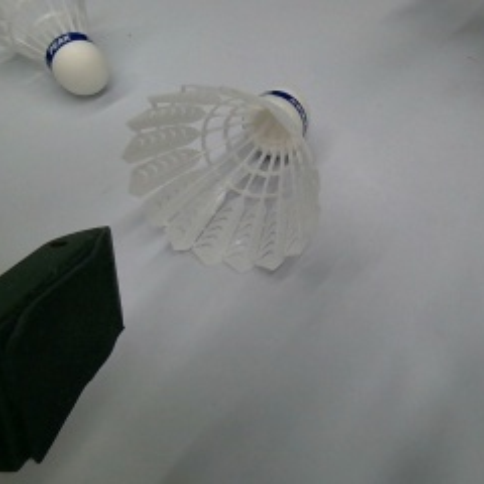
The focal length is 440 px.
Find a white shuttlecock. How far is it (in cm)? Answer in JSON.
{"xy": [232, 220], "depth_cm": 16.7}
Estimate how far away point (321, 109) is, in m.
0.213
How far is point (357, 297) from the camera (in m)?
0.146
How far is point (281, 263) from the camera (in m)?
0.153
